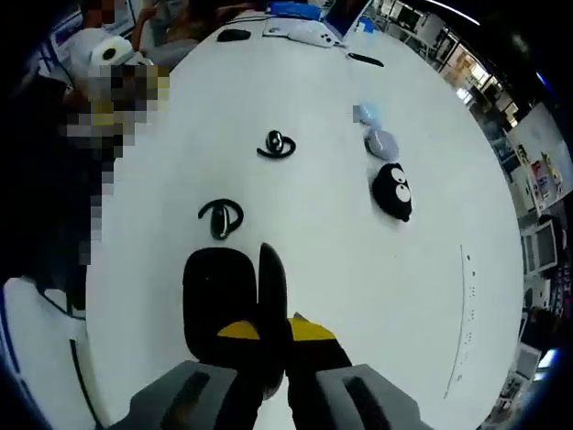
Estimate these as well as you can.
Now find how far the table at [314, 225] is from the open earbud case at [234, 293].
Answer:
11.5 centimetres
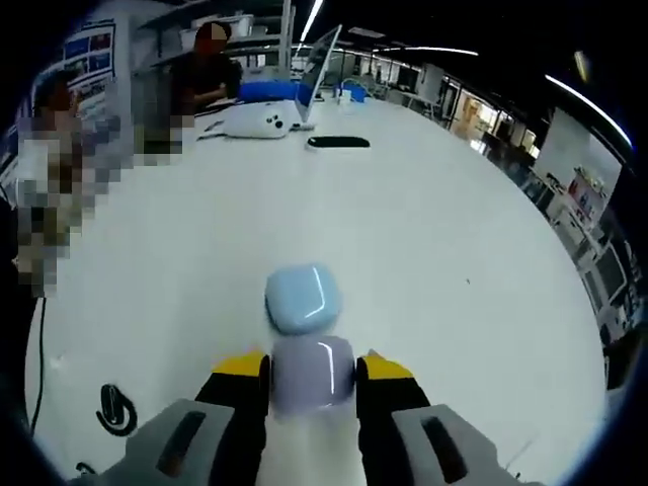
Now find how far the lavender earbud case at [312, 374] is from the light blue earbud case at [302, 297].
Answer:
5.1 centimetres
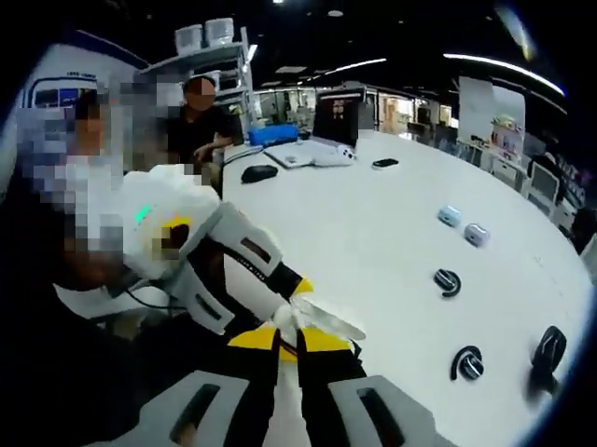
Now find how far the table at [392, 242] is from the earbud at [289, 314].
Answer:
20.5 centimetres
